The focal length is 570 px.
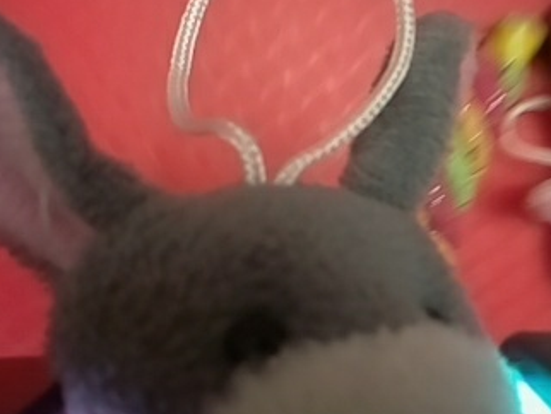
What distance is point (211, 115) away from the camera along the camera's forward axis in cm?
15.3

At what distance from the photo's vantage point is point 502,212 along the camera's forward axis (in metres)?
0.160

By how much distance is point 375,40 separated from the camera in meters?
0.152

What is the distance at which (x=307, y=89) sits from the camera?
15.3cm

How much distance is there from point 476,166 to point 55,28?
0.116m

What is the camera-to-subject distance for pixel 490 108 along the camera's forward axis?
0.476 ft

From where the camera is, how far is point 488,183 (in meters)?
0.159

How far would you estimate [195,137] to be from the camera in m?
0.154

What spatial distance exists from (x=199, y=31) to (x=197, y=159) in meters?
0.034

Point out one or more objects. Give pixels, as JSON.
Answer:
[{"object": "gray animal", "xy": [284, 351]}]

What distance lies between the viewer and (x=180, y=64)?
14.9 cm

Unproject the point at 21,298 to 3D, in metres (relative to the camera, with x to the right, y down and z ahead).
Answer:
(-0.071, 0.026, 0.158)

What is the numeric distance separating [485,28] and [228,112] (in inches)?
2.95

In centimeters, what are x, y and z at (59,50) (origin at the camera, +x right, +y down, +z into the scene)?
(-5.8, -4.1, 14.8)

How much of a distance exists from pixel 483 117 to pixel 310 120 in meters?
0.046
